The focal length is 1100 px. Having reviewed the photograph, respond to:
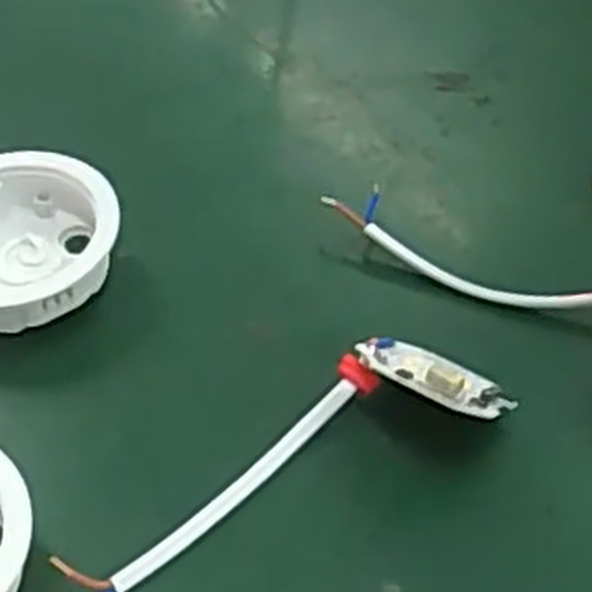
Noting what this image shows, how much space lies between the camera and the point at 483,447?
0.353 metres

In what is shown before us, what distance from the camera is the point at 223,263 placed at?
1.315ft

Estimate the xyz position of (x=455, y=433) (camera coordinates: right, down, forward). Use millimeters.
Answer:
(52, 45, 354)

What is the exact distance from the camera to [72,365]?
1.210ft

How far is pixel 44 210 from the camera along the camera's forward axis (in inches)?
15.90

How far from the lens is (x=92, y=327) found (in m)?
0.380

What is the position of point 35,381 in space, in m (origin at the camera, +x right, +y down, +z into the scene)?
(-0.087, 0.029, 0.363)

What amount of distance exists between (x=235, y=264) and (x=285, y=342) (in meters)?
0.044

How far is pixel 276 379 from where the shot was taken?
1.164 ft

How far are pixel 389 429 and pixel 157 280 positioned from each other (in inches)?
4.21

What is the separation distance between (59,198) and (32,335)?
0.184 feet

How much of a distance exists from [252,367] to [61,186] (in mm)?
101

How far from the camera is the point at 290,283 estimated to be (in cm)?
39.2

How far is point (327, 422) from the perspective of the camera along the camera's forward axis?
341 mm

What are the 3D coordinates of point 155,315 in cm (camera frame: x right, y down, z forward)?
(-5.0, 0.7, 38.6)

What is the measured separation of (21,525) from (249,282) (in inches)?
5.11

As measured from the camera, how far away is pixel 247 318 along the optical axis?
1.248 feet

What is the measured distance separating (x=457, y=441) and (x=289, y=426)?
0.186 feet
